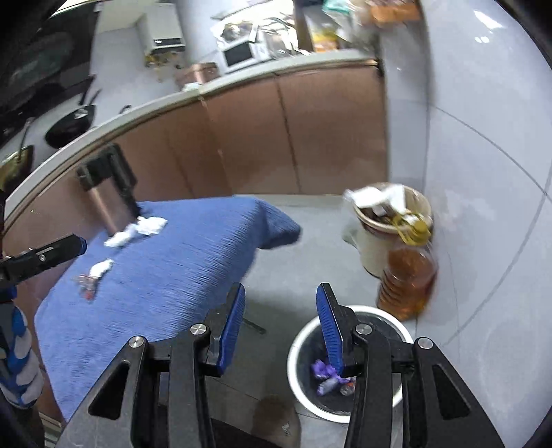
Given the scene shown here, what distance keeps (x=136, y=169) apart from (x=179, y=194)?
0.270 m

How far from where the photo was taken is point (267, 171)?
1.107 meters

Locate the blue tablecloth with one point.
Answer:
(166, 268)

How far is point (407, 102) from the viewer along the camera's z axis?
0.501 m

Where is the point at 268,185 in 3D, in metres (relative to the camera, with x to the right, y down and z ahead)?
(-0.067, -0.275, 1.170)

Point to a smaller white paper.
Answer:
(100, 268)

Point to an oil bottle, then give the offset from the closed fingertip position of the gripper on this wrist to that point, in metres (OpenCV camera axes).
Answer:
(407, 275), offset (0.338, 0.074, 0.360)

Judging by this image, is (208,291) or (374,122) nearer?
(208,291)

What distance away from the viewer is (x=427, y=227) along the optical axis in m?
0.416

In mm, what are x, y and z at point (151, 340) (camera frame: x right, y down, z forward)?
(-167, 138, 213)

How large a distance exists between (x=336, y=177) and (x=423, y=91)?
602mm

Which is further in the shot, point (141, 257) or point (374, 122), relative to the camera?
point (374, 122)

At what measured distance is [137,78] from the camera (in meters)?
0.935

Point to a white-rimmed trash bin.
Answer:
[303,341]

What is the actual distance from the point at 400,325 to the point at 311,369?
0.215 m

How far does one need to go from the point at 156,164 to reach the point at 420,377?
1.005m

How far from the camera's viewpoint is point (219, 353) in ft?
0.220

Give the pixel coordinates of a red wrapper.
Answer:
(86, 284)

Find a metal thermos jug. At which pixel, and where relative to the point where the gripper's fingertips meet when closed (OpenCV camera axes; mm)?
(106, 193), offset (-488, -152, 313)

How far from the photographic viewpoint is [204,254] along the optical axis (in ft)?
1.078

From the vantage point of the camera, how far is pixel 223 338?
0.241ft

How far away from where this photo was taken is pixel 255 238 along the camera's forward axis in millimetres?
401

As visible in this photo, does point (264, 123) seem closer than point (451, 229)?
No
